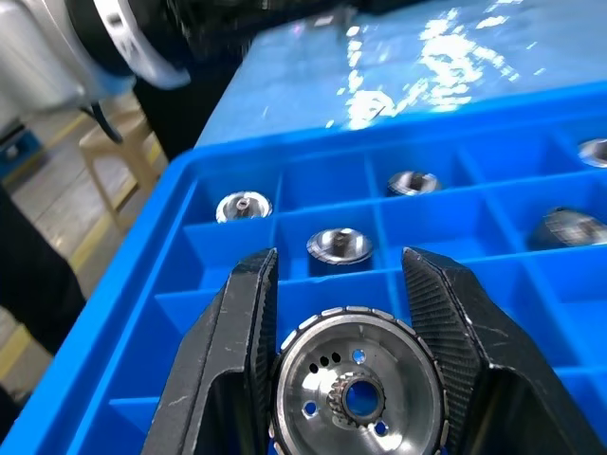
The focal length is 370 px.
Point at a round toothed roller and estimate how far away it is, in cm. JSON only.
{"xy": [355, 394], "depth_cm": 7.6}
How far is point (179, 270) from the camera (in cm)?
19.0
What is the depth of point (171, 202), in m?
0.21
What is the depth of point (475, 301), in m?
0.07
